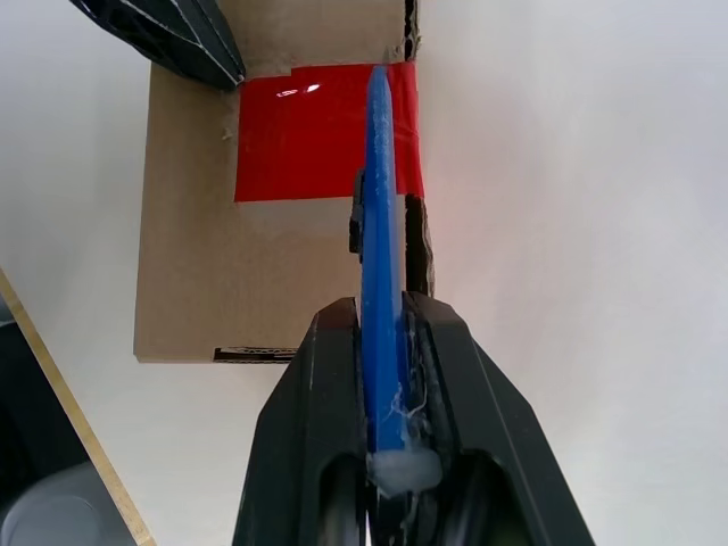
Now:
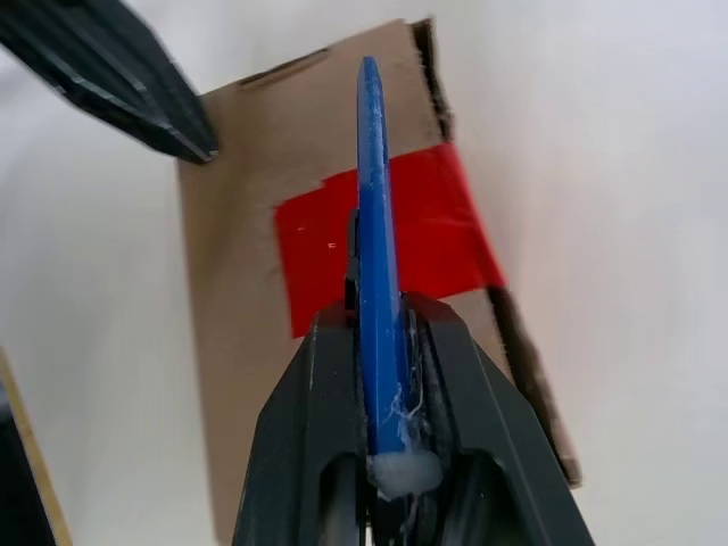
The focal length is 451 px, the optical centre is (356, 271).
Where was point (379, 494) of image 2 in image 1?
on the gripper
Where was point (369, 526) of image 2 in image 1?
on the gripper
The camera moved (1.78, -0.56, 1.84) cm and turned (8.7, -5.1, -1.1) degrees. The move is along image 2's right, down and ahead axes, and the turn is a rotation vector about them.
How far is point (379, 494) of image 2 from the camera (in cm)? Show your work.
In image 1: it moves with the camera, so can't triangulate
Depth: about 6.0 cm
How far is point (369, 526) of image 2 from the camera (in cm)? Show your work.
In image 1: it moves with the camera, so can't triangulate
Depth: about 5.9 cm
